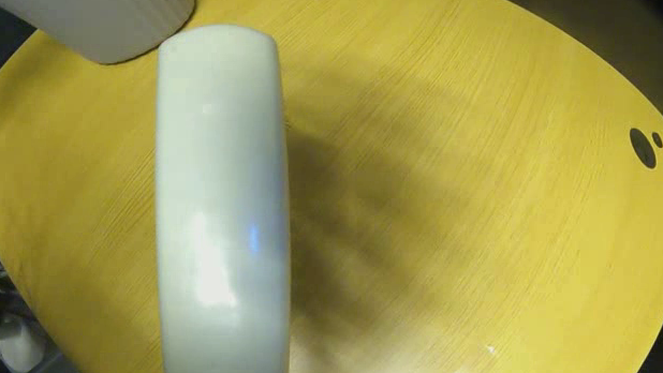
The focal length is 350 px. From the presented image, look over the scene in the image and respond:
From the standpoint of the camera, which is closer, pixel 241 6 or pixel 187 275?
pixel 187 275

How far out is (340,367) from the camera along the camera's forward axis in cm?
23.8

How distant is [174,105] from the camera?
0.081 meters

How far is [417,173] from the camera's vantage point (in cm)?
28.6

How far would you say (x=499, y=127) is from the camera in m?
0.296

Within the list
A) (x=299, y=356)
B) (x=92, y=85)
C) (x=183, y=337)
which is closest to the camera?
(x=183, y=337)

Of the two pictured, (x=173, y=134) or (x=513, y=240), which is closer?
(x=173, y=134)

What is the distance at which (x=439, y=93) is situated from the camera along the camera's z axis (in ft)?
1.007

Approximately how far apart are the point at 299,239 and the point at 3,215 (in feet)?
1.384

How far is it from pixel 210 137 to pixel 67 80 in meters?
0.467

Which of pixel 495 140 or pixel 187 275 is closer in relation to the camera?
pixel 187 275

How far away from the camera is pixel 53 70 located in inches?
14.90

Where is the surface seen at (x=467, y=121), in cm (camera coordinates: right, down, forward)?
(12.9, -7.1, 29.8)

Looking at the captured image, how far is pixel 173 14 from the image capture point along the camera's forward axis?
12.32 inches

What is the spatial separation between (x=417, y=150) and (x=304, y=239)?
5.15 inches

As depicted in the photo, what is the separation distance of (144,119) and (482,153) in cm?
33.6

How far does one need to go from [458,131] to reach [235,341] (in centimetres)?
28.2

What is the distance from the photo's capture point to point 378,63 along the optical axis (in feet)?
1.032

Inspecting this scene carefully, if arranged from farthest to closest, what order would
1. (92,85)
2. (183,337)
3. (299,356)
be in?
(92,85)
(299,356)
(183,337)

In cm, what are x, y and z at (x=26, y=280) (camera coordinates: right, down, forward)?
(-36.7, 11.7, 27.9)

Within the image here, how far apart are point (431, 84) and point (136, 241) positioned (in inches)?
13.12

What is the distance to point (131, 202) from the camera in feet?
0.974

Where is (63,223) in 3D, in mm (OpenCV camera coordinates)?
(-296, 36, 297)
